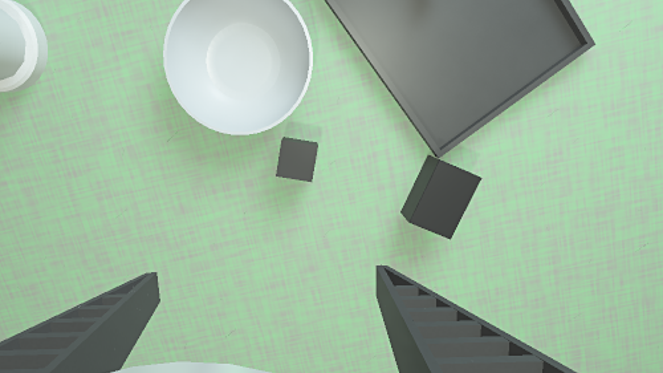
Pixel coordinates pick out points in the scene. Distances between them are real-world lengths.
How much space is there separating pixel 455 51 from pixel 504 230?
0.194 meters

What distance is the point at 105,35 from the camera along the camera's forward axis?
0.433 metres

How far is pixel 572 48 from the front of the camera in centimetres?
45.7

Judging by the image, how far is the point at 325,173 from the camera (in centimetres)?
47.0

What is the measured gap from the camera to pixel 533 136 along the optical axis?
18.68 inches

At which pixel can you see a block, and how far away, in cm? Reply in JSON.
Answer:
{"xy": [439, 197], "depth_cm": 43.8}

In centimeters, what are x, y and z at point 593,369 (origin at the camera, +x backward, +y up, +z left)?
(-53.0, -21.0, -29.8)

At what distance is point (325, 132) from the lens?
462 millimetres

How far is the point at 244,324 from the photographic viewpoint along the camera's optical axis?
49.8 centimetres

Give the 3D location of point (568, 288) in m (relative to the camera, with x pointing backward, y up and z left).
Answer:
(-0.509, -0.113, -0.258)

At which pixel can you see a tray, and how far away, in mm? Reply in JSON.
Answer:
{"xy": [454, 36], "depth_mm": 449}

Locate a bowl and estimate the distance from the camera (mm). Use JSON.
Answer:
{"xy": [238, 56], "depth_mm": 440}

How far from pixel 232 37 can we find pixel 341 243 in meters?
0.238

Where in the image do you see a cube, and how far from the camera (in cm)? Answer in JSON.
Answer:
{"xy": [297, 159], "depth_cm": 43.0}

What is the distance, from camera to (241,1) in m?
0.418

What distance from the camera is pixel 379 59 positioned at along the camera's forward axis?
0.449 metres

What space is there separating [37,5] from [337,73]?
0.986 feet

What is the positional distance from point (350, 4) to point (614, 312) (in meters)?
0.438
